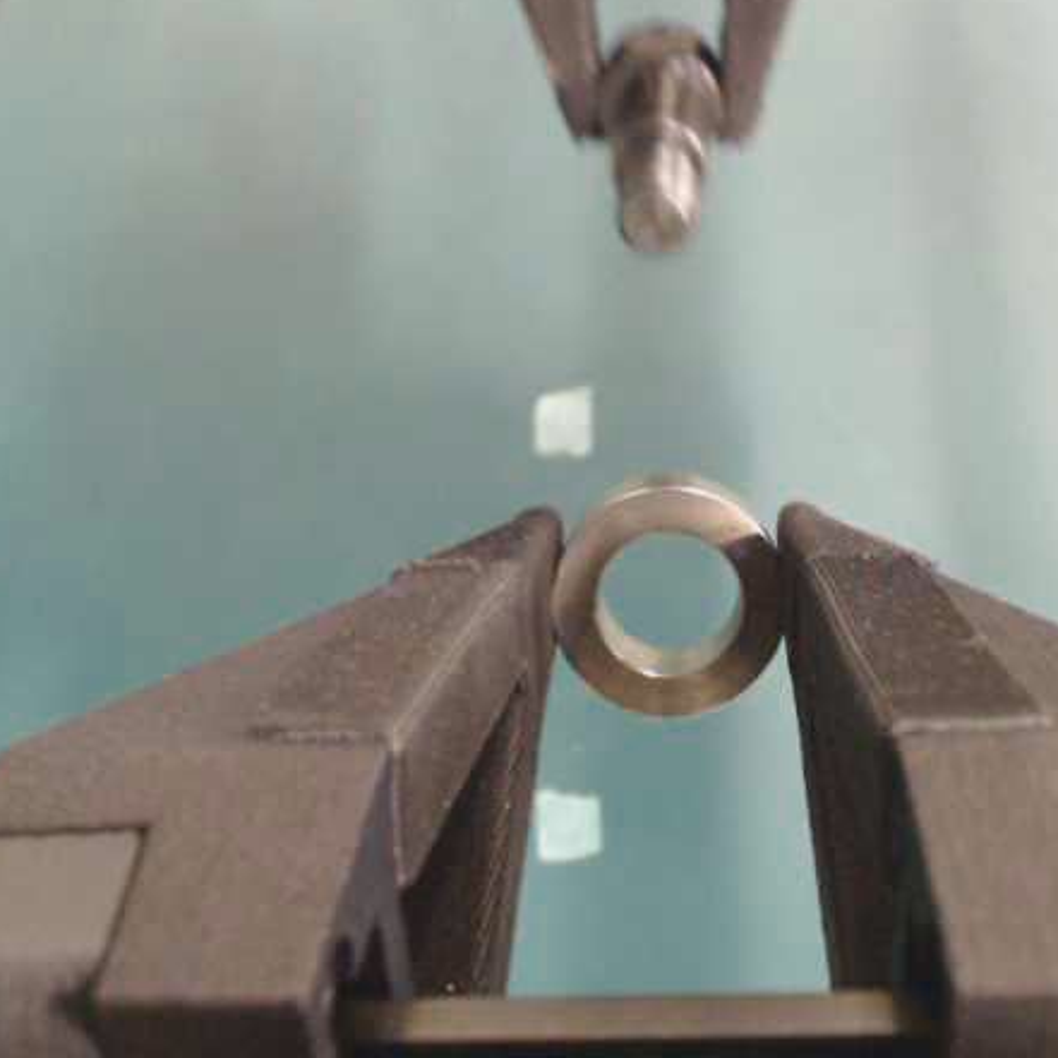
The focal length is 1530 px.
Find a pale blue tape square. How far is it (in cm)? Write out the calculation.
Position in the image: (564, 421)
Edge pixels: (531, 423), (593, 423)
Span in pixels = 593 - 531 = 62 px
Real span: about 1.2 cm
Depth = focal length * real span / span in pixels = 1530 * 1.2 / 62 = 29.6 cm
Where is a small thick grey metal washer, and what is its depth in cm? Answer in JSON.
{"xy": [670, 593], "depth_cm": 29.0}
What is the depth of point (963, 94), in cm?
35.4
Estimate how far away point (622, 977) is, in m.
0.260
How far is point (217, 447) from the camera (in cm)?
29.6
